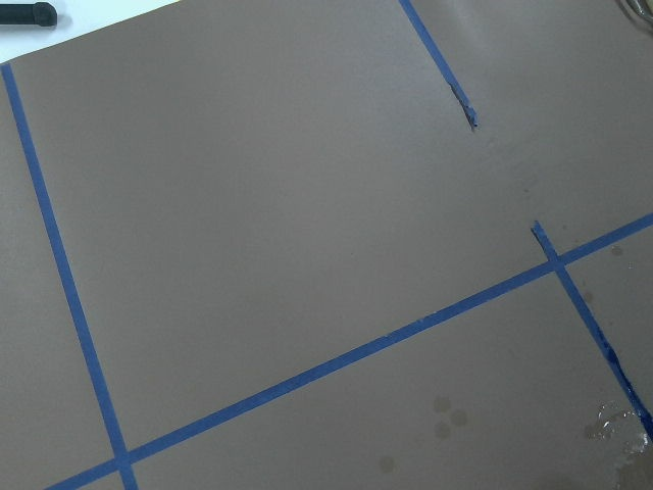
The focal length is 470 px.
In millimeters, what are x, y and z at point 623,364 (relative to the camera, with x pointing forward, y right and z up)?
(403, 253, -100)

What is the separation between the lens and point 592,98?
469mm

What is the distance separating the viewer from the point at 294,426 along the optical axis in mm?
389

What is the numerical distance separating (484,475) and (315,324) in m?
0.181

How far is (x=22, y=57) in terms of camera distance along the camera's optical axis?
0.476 meters

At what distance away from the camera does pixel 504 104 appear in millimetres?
467

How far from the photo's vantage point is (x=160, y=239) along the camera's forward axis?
42.9 centimetres

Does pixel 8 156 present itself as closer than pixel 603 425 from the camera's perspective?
No

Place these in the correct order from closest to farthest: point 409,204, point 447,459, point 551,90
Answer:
point 447,459, point 409,204, point 551,90

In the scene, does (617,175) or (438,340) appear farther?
(617,175)

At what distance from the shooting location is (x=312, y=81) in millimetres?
472

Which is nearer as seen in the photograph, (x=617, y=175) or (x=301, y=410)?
(x=301, y=410)

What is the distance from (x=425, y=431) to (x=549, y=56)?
385 mm

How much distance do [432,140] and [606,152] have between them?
0.168 metres

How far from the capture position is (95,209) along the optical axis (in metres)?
0.435

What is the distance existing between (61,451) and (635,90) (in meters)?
0.621

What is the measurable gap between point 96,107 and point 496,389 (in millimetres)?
451

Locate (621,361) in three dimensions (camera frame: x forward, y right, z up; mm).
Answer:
(404, 252, -98)

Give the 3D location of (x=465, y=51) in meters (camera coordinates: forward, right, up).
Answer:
(0.482, 0.141, 0.199)

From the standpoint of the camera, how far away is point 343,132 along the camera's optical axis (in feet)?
1.501

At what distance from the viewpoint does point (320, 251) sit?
42.7 cm

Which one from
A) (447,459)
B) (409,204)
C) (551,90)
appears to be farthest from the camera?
(551,90)

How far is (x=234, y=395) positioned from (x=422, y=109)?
0.317 metres
